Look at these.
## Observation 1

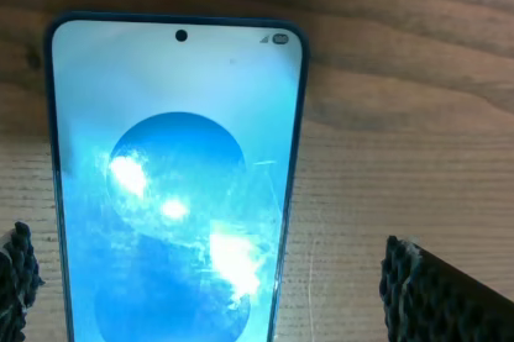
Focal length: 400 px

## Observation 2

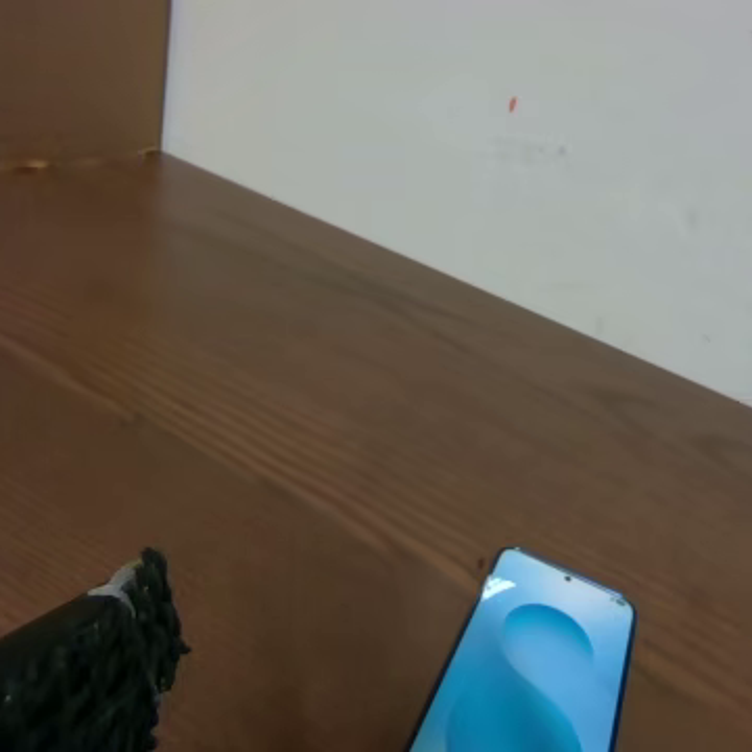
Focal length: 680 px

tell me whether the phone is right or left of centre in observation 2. right
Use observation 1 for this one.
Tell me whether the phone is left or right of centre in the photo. left
